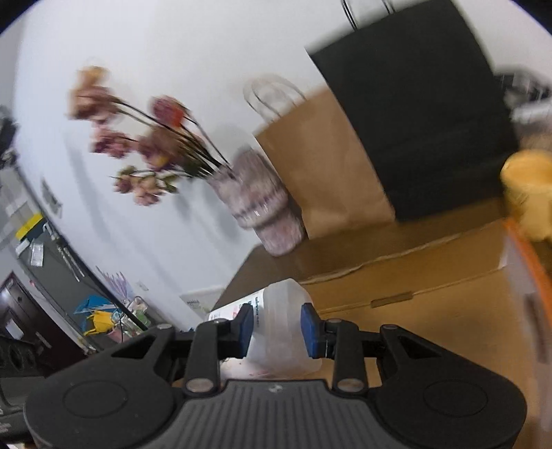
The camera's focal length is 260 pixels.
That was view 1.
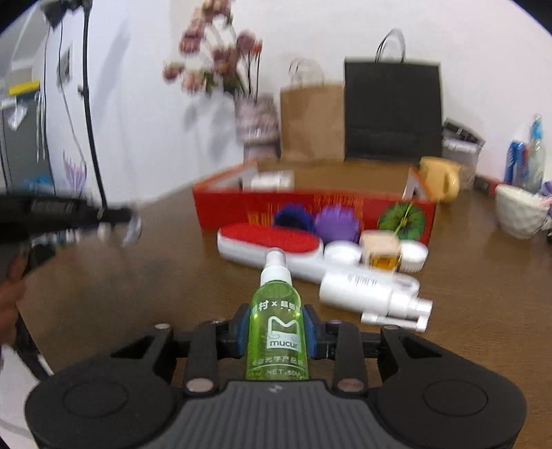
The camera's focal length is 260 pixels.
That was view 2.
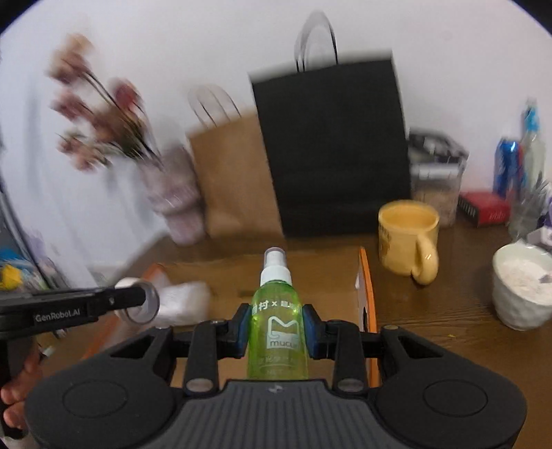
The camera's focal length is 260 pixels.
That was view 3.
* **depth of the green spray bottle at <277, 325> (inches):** 4.7
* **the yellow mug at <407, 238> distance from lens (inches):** 12.5
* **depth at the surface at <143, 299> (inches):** 7.2
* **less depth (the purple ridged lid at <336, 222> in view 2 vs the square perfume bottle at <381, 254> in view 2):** square perfume bottle
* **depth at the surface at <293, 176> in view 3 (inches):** 17.9
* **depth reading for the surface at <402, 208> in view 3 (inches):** 14.6
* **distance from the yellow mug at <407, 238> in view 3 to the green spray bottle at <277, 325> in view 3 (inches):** 10.6
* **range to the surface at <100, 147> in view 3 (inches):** 18.7
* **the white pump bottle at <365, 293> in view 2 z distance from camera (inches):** 7.7
